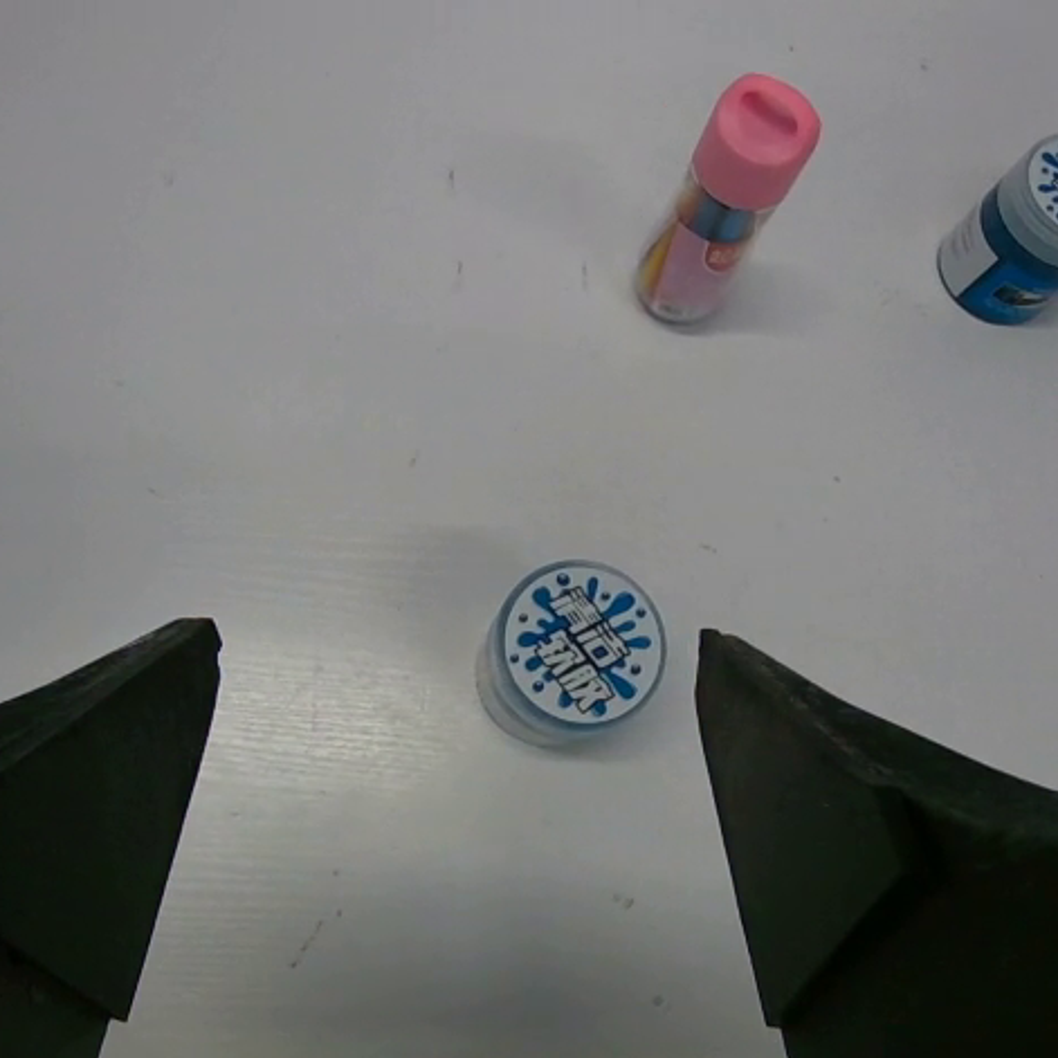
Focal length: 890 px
The pink plastic bottle located at x=764, y=129 is roughly 4 centimeters across.
In camera coordinates, the pink plastic bottle located at x=764, y=129 has a depth of 33 centimeters.
